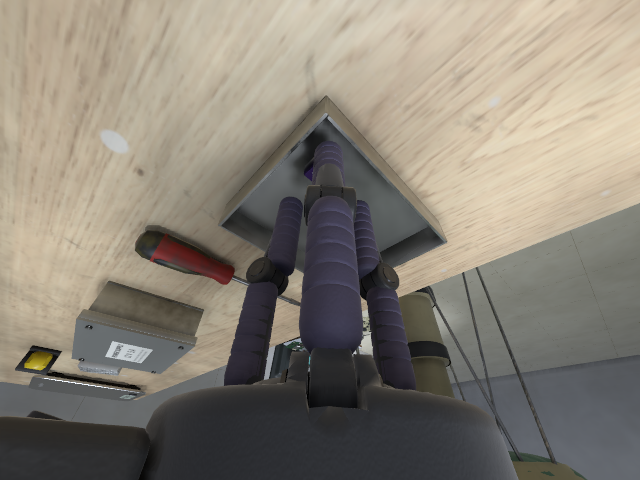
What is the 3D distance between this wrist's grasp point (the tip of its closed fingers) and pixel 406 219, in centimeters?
7.9

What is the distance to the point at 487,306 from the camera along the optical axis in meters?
1.926

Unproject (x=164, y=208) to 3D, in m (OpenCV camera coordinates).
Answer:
(-0.114, -0.023, 0.180)

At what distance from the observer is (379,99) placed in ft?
0.403

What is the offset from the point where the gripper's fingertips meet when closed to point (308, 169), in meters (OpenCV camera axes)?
(-0.010, -0.022, 0.011)

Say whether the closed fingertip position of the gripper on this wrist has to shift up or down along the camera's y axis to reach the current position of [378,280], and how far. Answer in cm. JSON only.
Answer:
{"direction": "down", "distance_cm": 3.7}

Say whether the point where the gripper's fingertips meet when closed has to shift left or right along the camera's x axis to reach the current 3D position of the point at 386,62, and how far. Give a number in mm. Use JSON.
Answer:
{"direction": "right", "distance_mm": 27}

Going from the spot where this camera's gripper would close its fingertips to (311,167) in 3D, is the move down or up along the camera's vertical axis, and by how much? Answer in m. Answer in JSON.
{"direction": "up", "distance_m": 0.022}

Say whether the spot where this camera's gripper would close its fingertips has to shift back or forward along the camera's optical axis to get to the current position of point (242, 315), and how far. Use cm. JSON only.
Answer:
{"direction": "back", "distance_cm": 3.2}

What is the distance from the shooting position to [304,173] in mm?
142

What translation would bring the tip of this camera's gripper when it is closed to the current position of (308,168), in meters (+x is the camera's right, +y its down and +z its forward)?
(-0.010, -0.022, 0.011)

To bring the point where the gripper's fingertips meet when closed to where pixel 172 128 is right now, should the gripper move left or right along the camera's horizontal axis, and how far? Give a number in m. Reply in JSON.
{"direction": "left", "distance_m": 0.085}

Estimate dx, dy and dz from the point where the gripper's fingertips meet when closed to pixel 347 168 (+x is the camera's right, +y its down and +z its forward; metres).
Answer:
(0.014, -0.025, 0.020)

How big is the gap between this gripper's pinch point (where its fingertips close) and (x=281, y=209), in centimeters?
2.5

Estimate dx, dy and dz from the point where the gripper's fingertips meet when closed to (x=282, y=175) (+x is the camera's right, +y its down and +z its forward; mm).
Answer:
(-27, -22, 25)

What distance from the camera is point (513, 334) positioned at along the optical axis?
2.321 metres

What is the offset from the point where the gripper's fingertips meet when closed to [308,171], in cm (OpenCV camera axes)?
(-1.0, -2.1, 1.1)
